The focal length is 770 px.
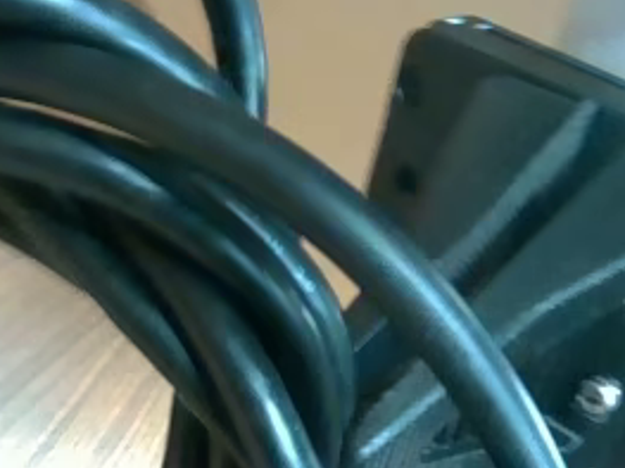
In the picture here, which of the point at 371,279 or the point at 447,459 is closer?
the point at 371,279

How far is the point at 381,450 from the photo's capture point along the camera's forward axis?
94 millimetres

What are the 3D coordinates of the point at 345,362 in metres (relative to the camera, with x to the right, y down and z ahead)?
(0.004, 0.015, 0.087)

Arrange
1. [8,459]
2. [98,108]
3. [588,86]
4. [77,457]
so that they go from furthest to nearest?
[77,457]
[8,459]
[588,86]
[98,108]

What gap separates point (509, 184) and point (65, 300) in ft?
1.567

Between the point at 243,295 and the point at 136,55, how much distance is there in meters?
0.026

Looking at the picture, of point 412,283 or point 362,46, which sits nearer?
point 412,283

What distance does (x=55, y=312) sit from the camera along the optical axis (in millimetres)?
533

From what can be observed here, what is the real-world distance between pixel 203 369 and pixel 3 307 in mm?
451

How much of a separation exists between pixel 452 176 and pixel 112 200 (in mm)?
63

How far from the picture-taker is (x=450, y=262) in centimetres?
11.3

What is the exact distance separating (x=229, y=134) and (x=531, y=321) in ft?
0.179

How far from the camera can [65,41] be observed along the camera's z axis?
7.6 cm

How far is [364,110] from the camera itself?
90.6 cm

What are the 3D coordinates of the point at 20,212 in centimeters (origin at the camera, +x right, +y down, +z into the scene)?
(-3.0, -0.2, 8.2)

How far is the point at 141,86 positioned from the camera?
0.244 feet

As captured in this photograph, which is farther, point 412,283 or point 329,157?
point 329,157

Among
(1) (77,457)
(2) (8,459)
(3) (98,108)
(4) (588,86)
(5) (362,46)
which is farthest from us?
(5) (362,46)

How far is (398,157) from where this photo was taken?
0.161 metres

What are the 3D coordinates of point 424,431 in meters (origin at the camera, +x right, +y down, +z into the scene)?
(0.015, 0.026, 0.099)

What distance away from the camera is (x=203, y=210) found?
0.079 meters

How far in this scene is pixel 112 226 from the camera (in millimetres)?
81
